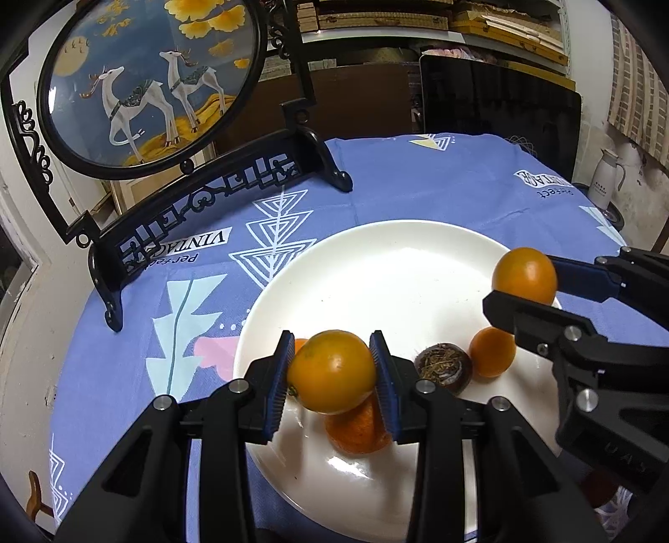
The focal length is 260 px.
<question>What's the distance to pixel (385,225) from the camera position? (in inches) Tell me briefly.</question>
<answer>Estimated at 9.2 inches.</answer>
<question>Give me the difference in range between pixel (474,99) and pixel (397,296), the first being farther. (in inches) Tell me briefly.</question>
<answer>Roughly 52.6 inches farther from the camera.</answer>
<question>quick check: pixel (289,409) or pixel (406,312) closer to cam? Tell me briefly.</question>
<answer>It's pixel (289,409).</answer>
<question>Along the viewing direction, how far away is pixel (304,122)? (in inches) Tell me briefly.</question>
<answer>I'd say 13.0 inches.</answer>
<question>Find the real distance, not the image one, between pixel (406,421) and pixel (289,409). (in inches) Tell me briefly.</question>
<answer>~4.6 inches</answer>
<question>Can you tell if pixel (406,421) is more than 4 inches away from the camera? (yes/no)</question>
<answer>No.</answer>
